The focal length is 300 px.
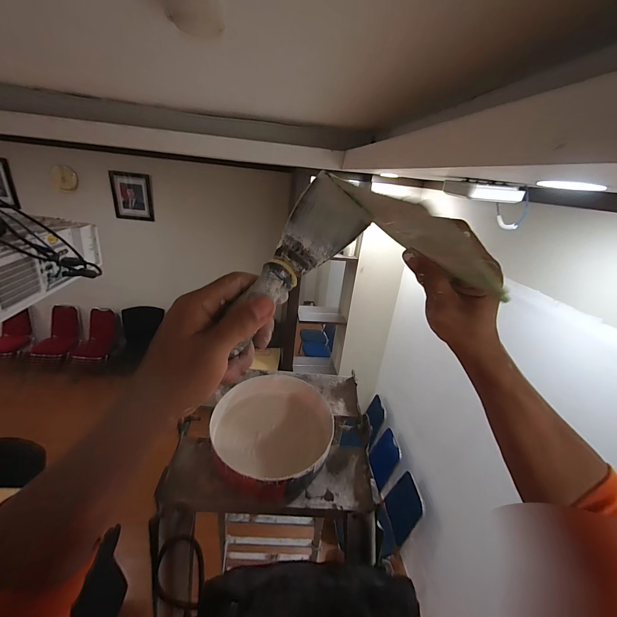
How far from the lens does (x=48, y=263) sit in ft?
2.41

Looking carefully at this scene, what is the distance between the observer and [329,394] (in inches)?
21.32

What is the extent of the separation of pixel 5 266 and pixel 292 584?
76.2cm

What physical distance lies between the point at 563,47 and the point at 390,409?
2610 mm

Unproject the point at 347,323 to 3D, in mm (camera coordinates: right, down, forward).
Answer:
(379, 149, 2950)

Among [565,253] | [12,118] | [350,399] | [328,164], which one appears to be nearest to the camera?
[350,399]

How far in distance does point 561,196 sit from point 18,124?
165.9cm

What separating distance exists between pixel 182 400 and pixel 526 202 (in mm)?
1424

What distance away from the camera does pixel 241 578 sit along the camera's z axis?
1.041 feet

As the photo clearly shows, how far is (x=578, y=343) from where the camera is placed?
3.753 ft

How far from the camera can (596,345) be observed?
1.09 m

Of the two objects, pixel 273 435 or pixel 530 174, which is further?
pixel 530 174

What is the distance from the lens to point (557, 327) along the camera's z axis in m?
1.22

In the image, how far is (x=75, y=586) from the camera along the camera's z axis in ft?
0.82

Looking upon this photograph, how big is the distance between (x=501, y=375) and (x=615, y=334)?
3.730 feet

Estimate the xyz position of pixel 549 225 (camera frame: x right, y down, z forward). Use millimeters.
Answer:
(991, -339, 1232)

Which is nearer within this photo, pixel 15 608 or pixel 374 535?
pixel 15 608

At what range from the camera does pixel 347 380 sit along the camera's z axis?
1.854 feet

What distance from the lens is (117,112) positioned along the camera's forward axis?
1078 mm

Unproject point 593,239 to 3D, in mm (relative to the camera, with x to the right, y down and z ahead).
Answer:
(1027, -249, 1080)

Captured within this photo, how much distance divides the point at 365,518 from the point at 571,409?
126.7cm

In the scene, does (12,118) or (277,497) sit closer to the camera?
(277,497)

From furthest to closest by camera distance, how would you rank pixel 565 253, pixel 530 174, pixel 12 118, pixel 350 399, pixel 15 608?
pixel 565 253
pixel 530 174
pixel 12 118
pixel 350 399
pixel 15 608
